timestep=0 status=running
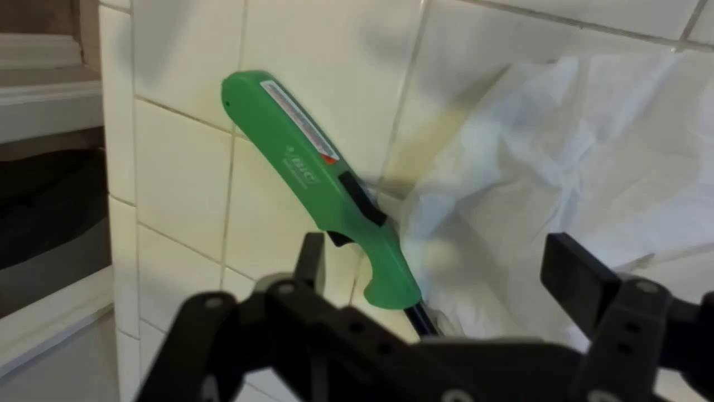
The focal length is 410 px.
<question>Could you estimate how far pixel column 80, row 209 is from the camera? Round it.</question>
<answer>roughly 142 cm</answer>
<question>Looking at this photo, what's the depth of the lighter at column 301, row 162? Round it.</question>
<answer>roughly 24 cm</answer>
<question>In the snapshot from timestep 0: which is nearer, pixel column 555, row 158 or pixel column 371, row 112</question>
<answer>pixel column 555, row 158</answer>
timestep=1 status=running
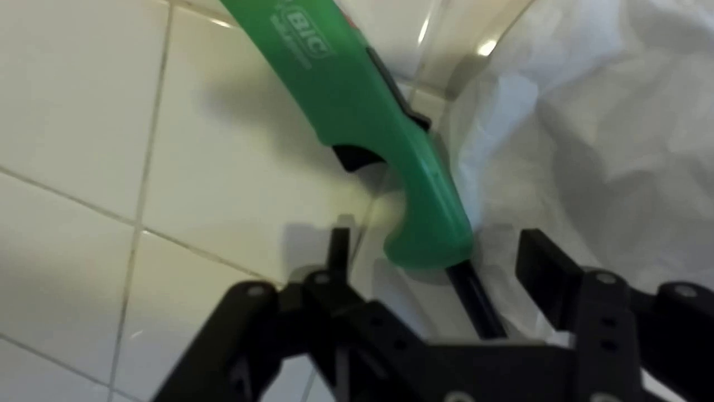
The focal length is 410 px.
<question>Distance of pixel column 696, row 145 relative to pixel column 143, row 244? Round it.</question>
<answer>roughly 24 cm</answer>
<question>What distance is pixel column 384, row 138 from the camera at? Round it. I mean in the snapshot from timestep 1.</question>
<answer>roughly 15 cm</answer>
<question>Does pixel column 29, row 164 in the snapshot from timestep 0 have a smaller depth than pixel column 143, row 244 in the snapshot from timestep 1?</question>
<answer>no</answer>
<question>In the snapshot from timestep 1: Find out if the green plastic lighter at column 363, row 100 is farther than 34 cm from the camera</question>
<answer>no</answer>
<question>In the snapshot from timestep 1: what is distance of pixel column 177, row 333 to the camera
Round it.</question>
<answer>roughly 22 cm</answer>
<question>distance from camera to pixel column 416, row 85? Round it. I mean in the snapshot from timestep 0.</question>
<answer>roughly 22 cm</answer>
